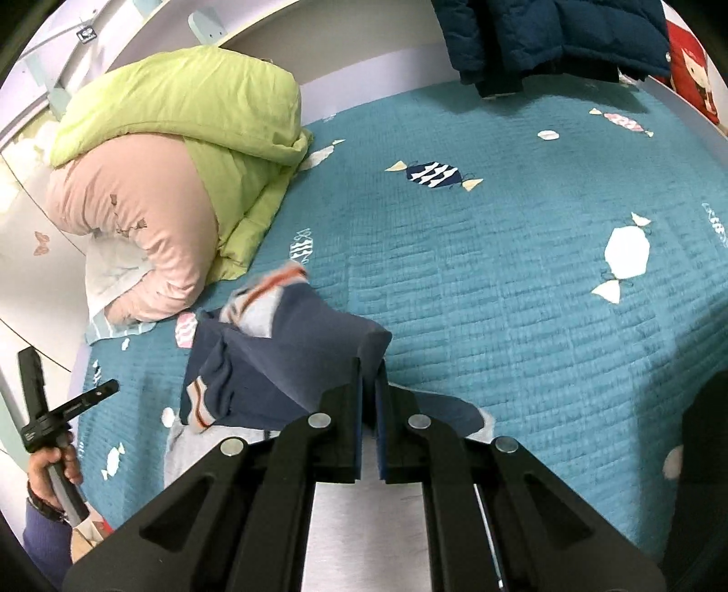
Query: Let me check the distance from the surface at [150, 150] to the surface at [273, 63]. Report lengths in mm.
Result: 535mm
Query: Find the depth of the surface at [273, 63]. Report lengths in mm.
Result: 583mm
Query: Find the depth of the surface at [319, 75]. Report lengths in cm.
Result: 63.9cm
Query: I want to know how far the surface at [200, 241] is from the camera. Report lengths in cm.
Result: 41.1cm
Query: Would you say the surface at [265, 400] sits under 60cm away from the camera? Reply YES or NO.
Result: YES
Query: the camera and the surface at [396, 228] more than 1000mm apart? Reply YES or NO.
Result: NO
